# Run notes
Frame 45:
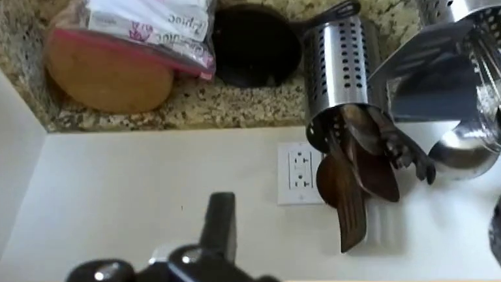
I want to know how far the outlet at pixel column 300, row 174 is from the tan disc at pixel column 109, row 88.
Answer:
The 3D distance between the outlet at pixel column 300, row 174 and the tan disc at pixel column 109, row 88 comes to 12.3 in.
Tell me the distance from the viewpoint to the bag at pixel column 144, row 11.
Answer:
The bag at pixel column 144, row 11 appears at a camera distance of 24.7 in.
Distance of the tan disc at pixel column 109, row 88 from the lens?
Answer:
From the lens, the tan disc at pixel column 109, row 88 is about 29.0 in away.
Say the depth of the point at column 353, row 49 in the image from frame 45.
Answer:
From where the picture was taken, the point at column 353, row 49 in the image from frame 45 is about 26.1 in away.
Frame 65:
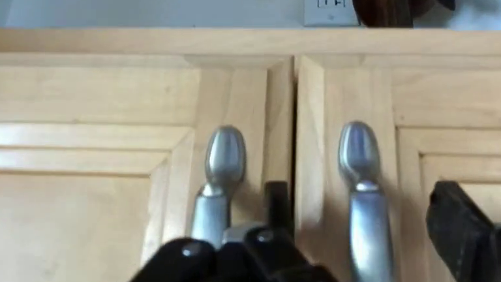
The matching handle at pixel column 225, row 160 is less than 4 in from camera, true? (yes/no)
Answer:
no
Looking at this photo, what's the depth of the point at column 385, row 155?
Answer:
In camera coordinates, the point at column 385, row 155 has a depth of 7.0 in.
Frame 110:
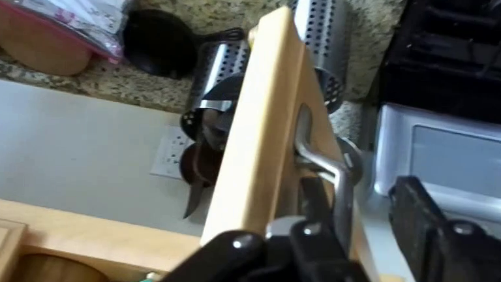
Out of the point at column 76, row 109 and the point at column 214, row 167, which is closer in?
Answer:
Of the point at column 76, row 109 and the point at column 214, row 167, nearest the camera position is the point at column 214, row 167.
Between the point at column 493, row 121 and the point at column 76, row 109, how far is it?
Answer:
The distance separating the point at column 76, row 109 and the point at column 493, row 121 is roughly 30.6 in.
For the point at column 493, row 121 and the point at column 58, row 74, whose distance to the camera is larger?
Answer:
Of the point at column 493, row 121 and the point at column 58, row 74, the more remote from the camera is the point at column 58, row 74.
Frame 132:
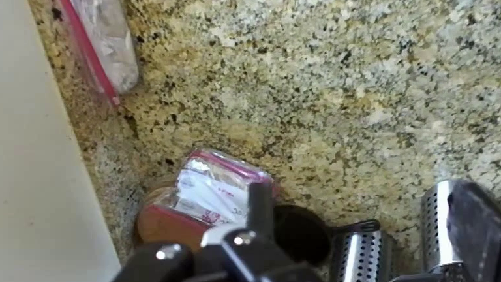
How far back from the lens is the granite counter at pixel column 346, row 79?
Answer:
The granite counter at pixel column 346, row 79 lies at roughly 28.1 in from the camera.
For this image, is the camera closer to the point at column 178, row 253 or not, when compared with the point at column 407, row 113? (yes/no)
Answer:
yes
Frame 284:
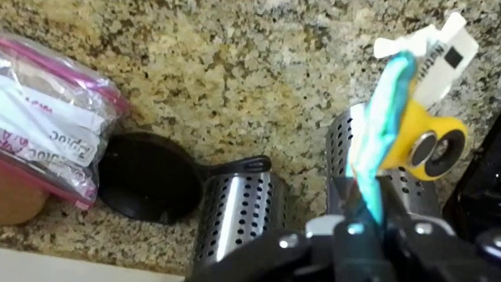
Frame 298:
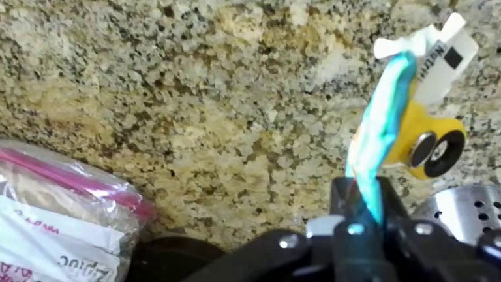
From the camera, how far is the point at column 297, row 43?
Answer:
The point at column 297, row 43 sits 14.4 in from the camera.
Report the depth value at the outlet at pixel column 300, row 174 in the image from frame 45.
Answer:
The depth at the outlet at pixel column 300, row 174 in the image from frame 45 is 27.5 in.
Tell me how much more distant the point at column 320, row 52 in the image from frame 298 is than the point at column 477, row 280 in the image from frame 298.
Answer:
With the point at column 477, row 280 in the image from frame 298 set to zero depth, the point at column 320, row 52 in the image from frame 298 sits at 10.8 in.
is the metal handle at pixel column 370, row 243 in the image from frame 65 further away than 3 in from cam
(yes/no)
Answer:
yes
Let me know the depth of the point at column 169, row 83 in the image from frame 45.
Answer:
The range from the camera to the point at column 169, row 83 in the image from frame 45 is 28.7 in.
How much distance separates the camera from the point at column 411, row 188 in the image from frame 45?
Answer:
The point at column 411, row 188 in the image from frame 45 lies at roughly 26.2 in from the camera.
